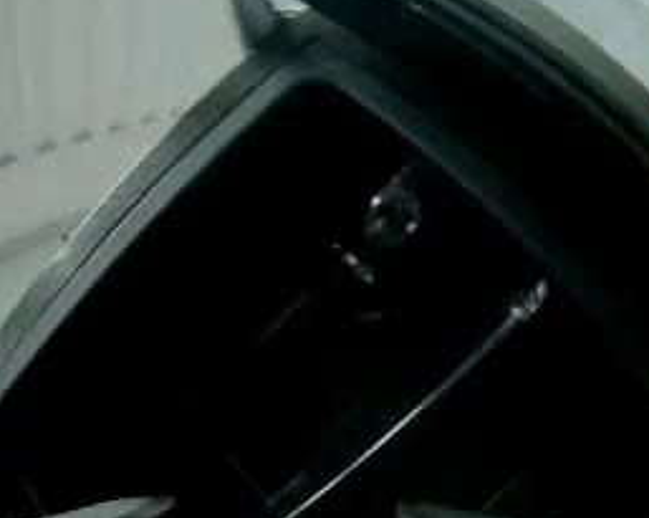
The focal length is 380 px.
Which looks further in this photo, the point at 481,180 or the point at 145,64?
the point at 145,64

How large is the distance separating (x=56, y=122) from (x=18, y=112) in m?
0.250

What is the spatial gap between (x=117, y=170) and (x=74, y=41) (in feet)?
2.518

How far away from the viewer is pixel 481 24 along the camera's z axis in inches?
4.31

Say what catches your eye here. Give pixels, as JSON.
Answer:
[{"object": "shelf", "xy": [357, 440]}]

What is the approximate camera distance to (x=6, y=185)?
1.671 m

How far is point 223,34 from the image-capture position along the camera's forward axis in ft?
7.788

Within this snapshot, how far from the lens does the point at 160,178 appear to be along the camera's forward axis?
0.170m

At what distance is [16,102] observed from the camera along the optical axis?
1565mm

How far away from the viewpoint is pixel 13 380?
157 mm

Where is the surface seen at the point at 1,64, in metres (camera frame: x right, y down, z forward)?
(-1.478, -0.985, 1.376)

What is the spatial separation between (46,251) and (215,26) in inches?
68.84

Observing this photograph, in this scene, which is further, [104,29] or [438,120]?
[104,29]

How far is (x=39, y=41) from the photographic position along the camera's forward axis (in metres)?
1.464

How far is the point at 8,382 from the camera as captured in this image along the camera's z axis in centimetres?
15.7

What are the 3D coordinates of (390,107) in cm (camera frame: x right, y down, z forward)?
(2.9, -6.8, 16.8)

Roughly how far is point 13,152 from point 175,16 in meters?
1.209
